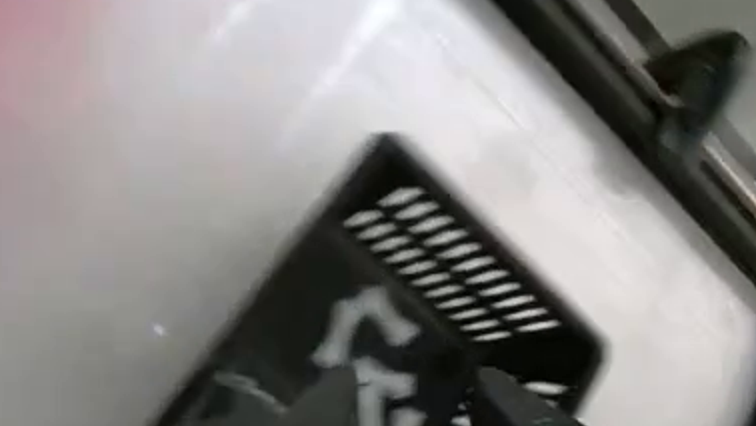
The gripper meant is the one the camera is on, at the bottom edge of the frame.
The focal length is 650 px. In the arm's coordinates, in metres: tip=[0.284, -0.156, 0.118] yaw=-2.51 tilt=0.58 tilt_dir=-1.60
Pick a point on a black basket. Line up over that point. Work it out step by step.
Black basket: pixel (419, 339)
Spot straight below the gripper: (262, 376)
Error right in the image ~ 0.061 m
Error up in the image ~ 0.012 m
Image right, in the arm's axes = (cos(yaw), sin(yaw)) = (cos(-2.51), sin(-2.51)) = (-0.807, -0.590)
Image up, in the arm's axes = (-sin(yaw), cos(yaw)) = (0.590, -0.807)
Move = error right * image right + error up * image up = 0.061 * (-0.807, -0.590) + 0.012 * (0.590, -0.807) = (-0.042, -0.046) m
Target = tip + move = (0.284, -0.156) + (-0.042, -0.046) = (0.242, -0.202) m
Length of the move = sqrt((-0.042)**2 + (-0.046)**2) = 0.062 m
Lined up before the move (within 0.02 m)? 0.062 >= 0.02, so no
